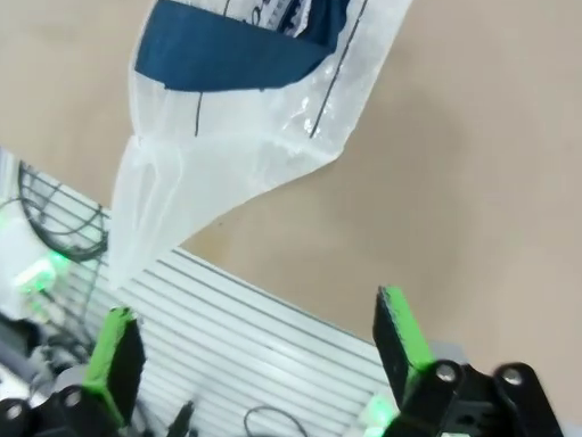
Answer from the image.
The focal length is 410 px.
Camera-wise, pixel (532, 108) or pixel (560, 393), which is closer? Pixel (532, 108)
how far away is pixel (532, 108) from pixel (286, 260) Approx. 32.2 cm
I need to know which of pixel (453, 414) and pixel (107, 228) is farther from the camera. Pixel (107, 228)
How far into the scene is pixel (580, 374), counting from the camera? Approx. 42.8 cm
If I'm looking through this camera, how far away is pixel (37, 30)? Approx. 47.3 cm
